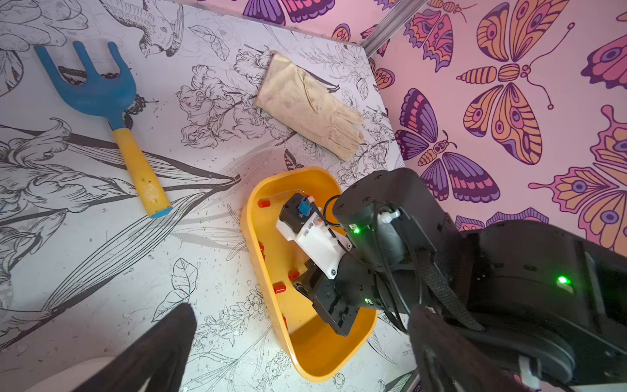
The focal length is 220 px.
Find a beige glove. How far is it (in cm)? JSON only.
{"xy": [292, 95], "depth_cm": 42.8}
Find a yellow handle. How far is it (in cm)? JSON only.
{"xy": [157, 206], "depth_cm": 24.9}
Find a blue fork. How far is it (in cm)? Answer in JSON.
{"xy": [101, 97], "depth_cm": 24.7}
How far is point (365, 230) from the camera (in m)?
0.173
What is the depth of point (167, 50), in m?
0.321
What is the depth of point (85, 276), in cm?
22.2
